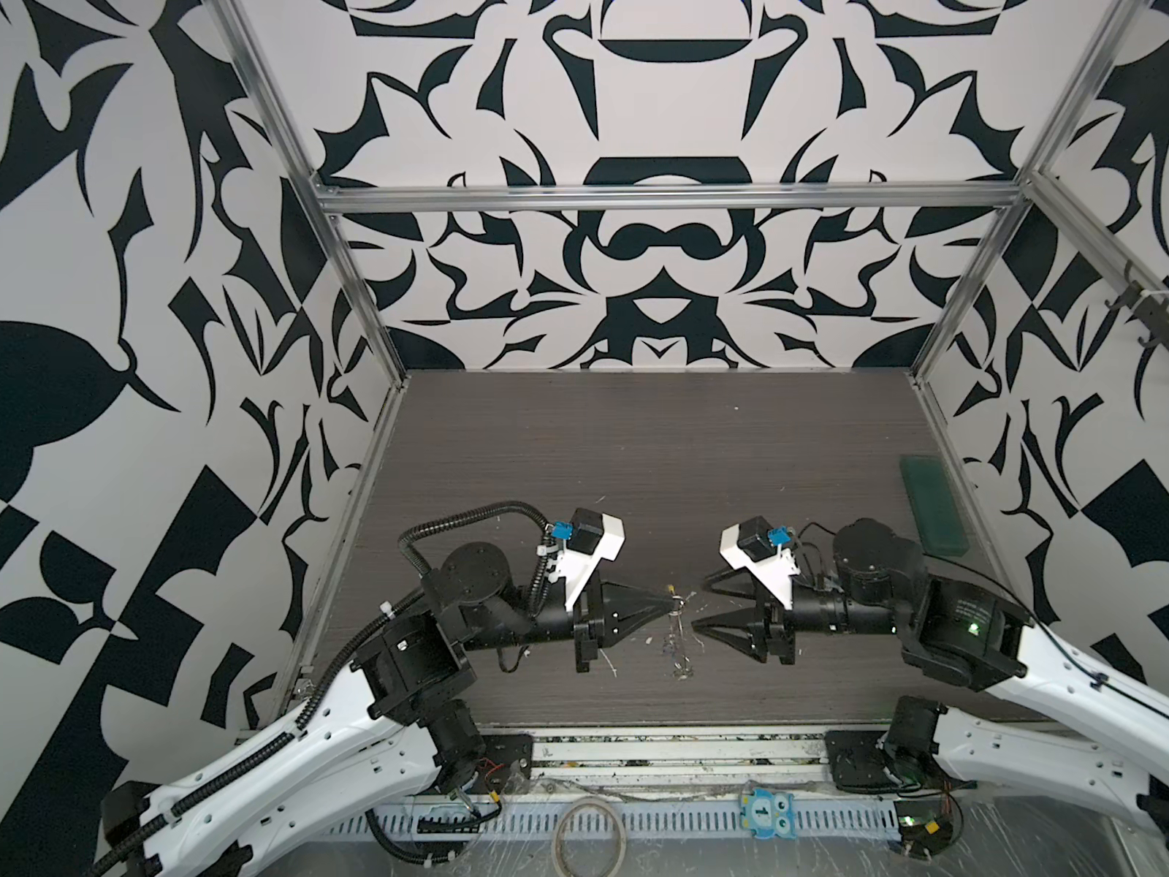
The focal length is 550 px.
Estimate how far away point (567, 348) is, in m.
1.230
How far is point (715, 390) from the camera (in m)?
1.237
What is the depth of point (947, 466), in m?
1.109
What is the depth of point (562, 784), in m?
0.741
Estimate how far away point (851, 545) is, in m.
0.484
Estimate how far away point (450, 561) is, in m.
0.473
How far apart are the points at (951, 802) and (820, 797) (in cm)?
16.6
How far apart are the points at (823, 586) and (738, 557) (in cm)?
9.2
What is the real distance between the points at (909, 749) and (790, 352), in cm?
80.7
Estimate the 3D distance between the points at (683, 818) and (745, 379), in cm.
84.4
